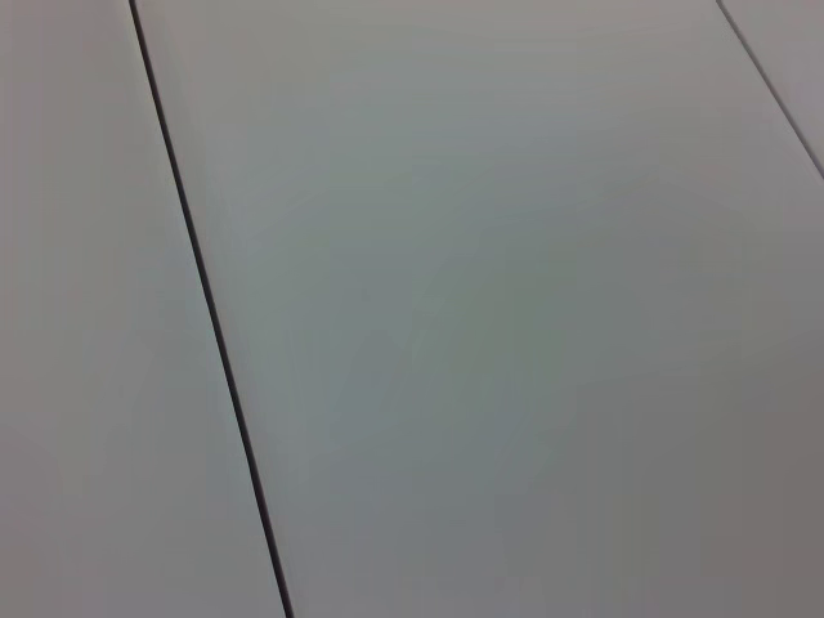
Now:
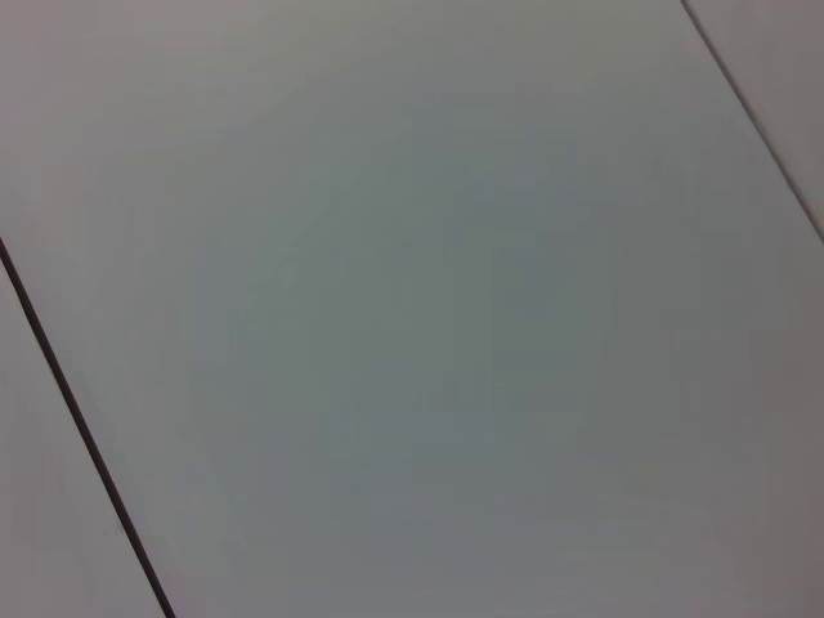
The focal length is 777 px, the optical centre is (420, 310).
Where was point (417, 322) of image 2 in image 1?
[597, 540]
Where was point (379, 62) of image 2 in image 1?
[576, 286]
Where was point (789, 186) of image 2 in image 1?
out of view
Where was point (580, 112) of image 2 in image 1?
[766, 348]
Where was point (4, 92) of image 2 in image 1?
[262, 290]
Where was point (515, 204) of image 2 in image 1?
[699, 432]
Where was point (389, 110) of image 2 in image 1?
[582, 330]
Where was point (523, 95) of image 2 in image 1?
[710, 328]
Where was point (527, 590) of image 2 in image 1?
out of view
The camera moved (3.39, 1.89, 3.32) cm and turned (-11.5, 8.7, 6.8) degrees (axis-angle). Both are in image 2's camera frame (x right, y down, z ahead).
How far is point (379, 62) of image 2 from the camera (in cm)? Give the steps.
Match in image 1: (576, 286)
Lens distortion: small
With the camera's turn undone = (576, 286) rotated by (11.5, -8.7, -6.8) degrees = (445, 117)
Shift in x = 445 − 379 = 66 px
Pixels from centre = 445 − 420 = 25 px
Depth = (focal length × move right − pixels from centre × move ahead) / shift = (777 × 3.39 − 25 × 3.32) / 66 = (2634.03 − 83) / 66 = 2551.03 / 66 = 38.7 cm
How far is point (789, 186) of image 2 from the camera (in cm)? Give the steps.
Match in image 1: out of view, so can't triangulate
Depth by eye ≈ 45.2 cm
